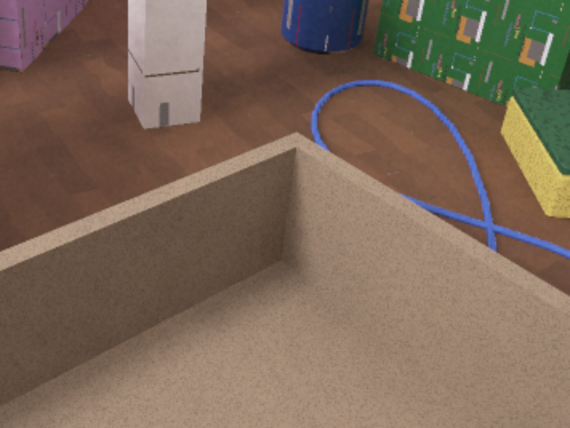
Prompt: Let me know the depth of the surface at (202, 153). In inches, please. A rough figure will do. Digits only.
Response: 21

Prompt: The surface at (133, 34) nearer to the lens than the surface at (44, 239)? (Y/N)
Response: N

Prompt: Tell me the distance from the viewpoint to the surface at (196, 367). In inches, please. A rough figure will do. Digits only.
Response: 14

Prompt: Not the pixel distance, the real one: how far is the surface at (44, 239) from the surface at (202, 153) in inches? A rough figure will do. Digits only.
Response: 8

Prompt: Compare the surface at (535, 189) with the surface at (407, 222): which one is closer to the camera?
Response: surface at (407, 222)

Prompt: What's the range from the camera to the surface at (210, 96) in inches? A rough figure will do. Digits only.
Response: 23

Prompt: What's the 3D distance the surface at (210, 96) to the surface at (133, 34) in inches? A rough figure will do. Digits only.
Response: 3

